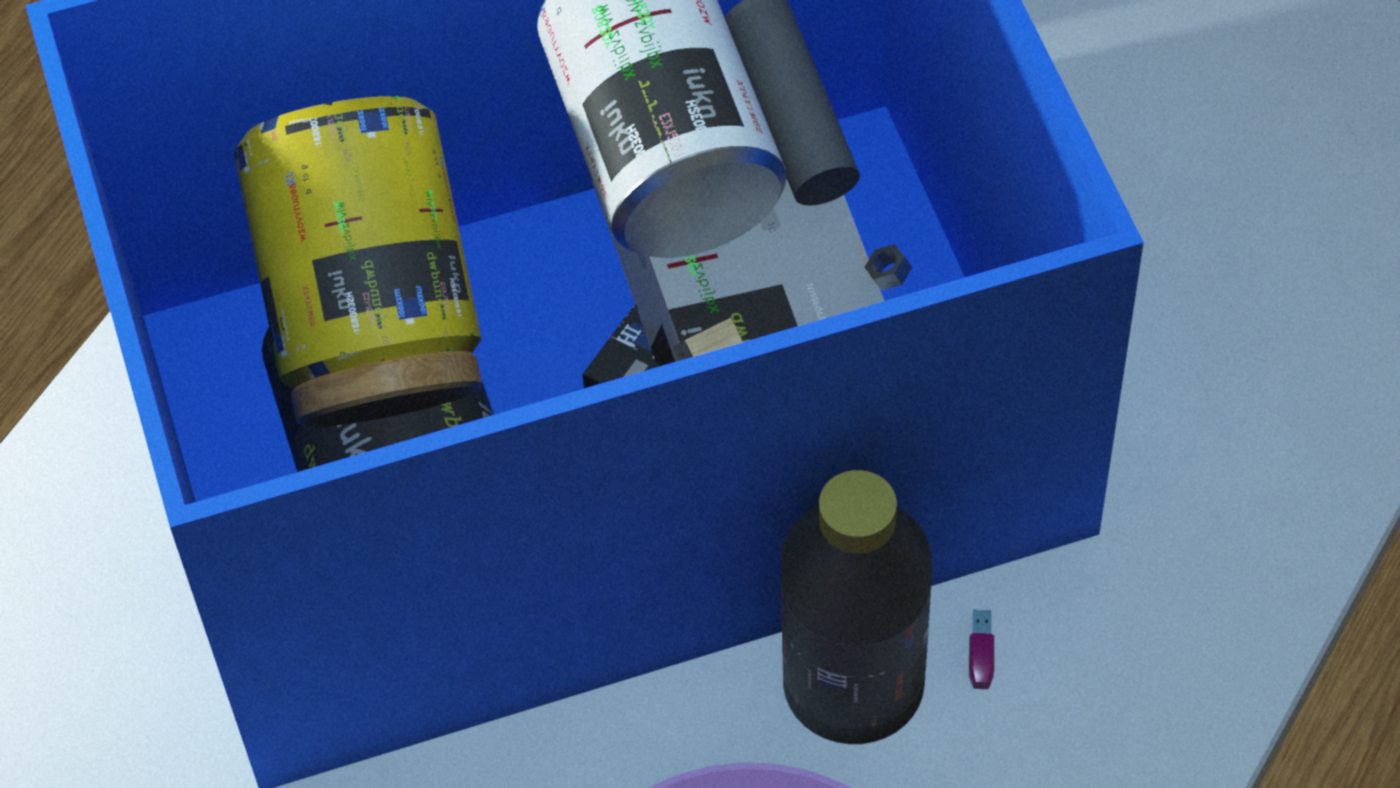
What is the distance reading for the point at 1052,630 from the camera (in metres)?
1.349

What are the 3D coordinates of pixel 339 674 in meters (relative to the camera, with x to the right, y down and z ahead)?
(-0.145, 0.113, 1.260)

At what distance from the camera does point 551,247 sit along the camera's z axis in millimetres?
1464

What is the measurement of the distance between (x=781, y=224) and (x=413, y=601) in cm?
22.9

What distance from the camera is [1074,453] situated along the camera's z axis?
1307mm

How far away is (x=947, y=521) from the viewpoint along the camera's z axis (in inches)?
51.95

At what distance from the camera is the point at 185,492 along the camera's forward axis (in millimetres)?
1224

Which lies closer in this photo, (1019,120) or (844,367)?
(844,367)

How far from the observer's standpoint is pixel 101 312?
2556mm

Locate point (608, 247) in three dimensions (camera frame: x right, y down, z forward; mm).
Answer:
(-43, -68, 1463)

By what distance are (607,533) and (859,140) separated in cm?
32.9

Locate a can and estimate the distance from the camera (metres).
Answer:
(664, 120), 1.234 metres

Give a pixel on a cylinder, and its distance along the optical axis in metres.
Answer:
(793,101), 1.313 metres

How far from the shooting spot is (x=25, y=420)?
142.4cm

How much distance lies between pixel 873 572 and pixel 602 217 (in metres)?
0.311

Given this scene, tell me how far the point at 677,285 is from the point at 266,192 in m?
0.174

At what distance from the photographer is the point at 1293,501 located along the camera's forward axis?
1.380 m

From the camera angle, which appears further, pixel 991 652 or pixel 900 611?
pixel 991 652

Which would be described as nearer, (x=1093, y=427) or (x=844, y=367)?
(x=844, y=367)
